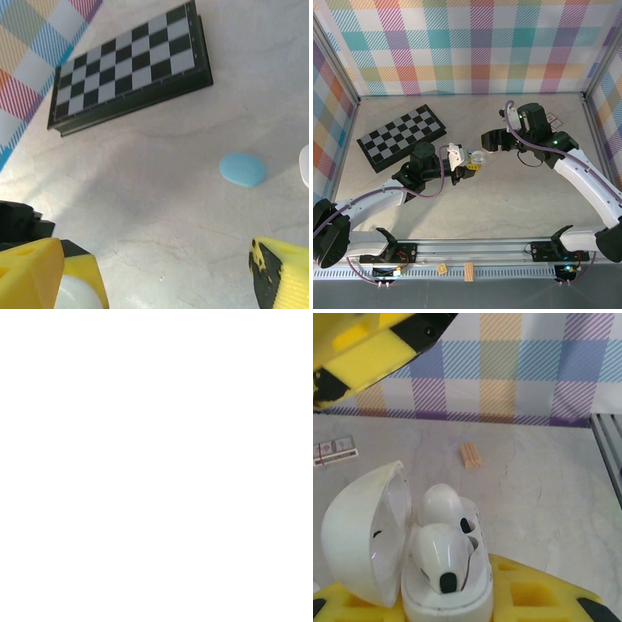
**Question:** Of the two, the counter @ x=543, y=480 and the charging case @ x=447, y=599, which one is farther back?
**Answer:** the counter

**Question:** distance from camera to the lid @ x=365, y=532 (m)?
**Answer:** 0.050 m

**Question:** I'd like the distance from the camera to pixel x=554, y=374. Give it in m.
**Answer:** 0.631 m

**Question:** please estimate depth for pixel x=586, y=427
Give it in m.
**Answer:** 0.688 m

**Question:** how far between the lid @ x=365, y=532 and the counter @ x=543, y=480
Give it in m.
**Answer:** 0.451 m

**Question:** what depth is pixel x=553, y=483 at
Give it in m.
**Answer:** 0.471 m

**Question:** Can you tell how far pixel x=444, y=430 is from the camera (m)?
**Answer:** 0.619 m

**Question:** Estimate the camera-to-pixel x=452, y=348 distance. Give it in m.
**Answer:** 0.632 m

